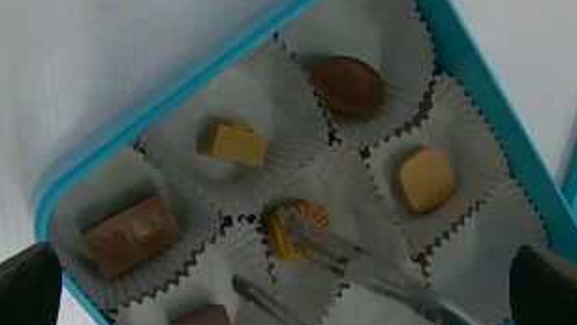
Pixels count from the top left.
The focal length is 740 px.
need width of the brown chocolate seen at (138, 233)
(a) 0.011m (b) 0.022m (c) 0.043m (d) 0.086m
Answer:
b
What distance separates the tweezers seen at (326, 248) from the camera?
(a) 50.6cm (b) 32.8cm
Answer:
b
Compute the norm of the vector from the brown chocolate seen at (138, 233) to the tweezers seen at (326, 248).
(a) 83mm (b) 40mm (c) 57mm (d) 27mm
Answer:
a
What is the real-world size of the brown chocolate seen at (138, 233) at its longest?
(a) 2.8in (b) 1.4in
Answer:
b
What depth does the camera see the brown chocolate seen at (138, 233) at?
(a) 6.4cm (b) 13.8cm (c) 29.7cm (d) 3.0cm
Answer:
c
